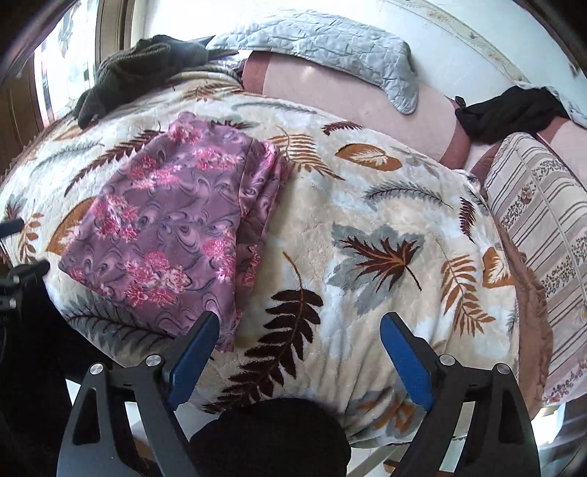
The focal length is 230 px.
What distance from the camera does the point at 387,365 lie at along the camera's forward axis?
0.664 feet

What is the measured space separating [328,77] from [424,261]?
0.58 metres

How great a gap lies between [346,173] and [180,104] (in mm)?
423

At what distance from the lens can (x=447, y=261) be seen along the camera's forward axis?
0.993ft

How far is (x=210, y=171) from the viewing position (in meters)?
0.24

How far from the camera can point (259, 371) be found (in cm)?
18.1

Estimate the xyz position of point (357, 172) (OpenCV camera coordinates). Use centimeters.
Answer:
(10.8, -13.9, 37.9)

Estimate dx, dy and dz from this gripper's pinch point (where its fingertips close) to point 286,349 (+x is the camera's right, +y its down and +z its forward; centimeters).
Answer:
(-1.1, 5.4, 6.3)

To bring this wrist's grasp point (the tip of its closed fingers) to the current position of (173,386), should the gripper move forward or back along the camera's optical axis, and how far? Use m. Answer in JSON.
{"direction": "back", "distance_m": 0.072}

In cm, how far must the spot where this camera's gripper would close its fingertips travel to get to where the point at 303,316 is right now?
8.5

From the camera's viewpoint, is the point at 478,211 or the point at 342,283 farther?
the point at 478,211

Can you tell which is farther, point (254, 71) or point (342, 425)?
point (254, 71)

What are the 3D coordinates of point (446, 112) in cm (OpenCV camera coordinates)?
(49.3, -45.5, 52.0)

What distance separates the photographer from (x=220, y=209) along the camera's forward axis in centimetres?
21.5

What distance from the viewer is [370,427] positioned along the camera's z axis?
0.19 meters

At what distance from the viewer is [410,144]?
60.3 cm

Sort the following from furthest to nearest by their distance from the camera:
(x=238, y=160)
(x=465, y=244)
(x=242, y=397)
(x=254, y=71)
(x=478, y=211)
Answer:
(x=254, y=71) > (x=478, y=211) > (x=465, y=244) > (x=238, y=160) > (x=242, y=397)

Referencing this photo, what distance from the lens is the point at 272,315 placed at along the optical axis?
20.2 centimetres

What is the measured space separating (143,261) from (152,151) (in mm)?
159

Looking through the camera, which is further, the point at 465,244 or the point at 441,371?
the point at 465,244

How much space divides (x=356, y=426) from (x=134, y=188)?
0.37 meters

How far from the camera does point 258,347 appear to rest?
0.613 feet

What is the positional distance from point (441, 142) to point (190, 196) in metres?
0.74

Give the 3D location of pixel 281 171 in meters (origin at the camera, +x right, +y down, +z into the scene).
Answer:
(-0.021, -0.108, 0.296)

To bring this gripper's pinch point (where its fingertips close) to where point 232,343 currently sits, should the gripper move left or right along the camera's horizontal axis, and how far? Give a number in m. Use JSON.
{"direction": "left", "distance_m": 0.057}

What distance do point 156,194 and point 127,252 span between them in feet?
0.24

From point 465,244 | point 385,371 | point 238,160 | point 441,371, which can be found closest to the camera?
point 441,371
